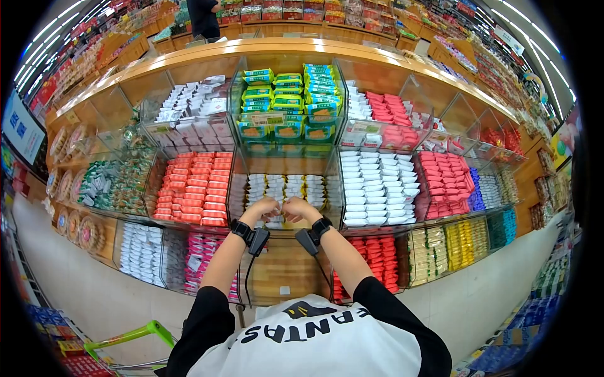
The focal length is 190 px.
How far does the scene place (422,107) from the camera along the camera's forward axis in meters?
0.678

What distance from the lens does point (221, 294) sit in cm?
31.1

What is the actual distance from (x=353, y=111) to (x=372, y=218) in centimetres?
31.0

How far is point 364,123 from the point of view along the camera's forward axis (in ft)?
1.549

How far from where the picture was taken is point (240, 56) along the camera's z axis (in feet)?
1.644

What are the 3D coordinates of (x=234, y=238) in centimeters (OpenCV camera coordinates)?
(-12.9, 13.3, 40.5)

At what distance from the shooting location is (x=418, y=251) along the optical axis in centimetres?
59.5

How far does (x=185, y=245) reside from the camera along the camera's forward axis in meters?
0.702

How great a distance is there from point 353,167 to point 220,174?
39.0 cm

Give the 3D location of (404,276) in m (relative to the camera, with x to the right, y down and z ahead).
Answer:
(0.444, 0.387, 0.600)

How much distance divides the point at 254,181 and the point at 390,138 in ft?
1.619

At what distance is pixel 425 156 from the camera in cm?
54.1

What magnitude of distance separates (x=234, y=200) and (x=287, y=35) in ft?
2.447

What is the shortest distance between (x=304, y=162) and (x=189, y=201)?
1.437ft

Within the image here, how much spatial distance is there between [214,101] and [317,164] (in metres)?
0.438

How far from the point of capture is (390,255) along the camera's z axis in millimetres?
639

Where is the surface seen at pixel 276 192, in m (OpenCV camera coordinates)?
(-0.057, 0.048, 0.678)

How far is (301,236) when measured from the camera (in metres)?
0.459
